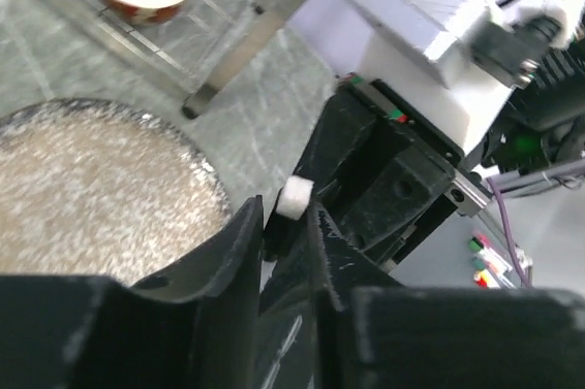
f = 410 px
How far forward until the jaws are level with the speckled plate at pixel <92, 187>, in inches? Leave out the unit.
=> 6.2
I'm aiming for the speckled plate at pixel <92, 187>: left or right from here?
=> left
